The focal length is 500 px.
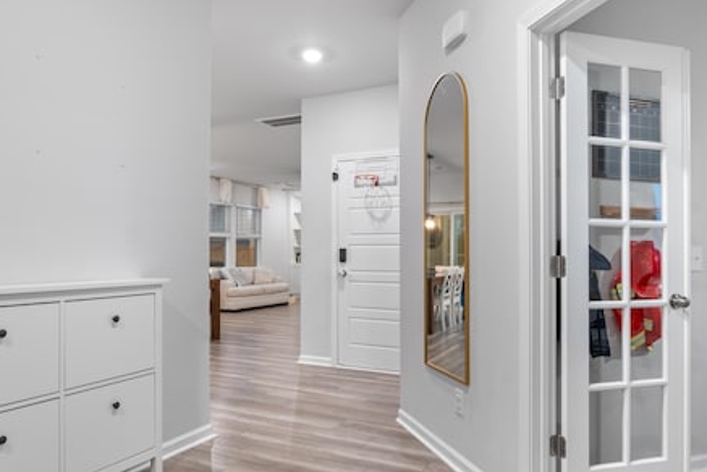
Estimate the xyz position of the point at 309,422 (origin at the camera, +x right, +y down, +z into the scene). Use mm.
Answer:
(-277, 1204, 3156)

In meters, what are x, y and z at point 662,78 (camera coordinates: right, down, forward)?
(1.28, -0.65, 2.06)

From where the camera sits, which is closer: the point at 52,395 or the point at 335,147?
the point at 52,395

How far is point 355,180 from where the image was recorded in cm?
485

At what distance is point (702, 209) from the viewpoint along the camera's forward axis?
241 cm

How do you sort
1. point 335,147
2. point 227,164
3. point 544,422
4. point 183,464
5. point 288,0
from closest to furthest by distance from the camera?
point 544,422 < point 183,464 < point 288,0 < point 335,147 < point 227,164

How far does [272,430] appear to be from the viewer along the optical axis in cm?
301

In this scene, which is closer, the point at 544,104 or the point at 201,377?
the point at 544,104

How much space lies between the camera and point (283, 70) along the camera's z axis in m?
4.42

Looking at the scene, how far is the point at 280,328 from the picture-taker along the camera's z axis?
293 inches

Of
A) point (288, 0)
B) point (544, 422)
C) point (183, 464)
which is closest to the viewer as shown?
point (544, 422)

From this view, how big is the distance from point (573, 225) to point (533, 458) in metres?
0.92

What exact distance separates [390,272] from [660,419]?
2846 mm

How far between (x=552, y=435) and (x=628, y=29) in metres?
1.81

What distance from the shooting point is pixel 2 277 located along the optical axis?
2025mm

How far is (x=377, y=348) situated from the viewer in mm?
4604

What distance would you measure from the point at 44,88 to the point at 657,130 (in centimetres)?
255

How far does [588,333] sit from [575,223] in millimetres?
437

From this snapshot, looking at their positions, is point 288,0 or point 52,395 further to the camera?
point 288,0

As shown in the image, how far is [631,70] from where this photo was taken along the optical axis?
204 cm

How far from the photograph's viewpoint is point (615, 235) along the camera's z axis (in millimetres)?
2009

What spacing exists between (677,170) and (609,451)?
1191mm

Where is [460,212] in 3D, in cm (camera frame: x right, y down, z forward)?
(54, -11, 253)
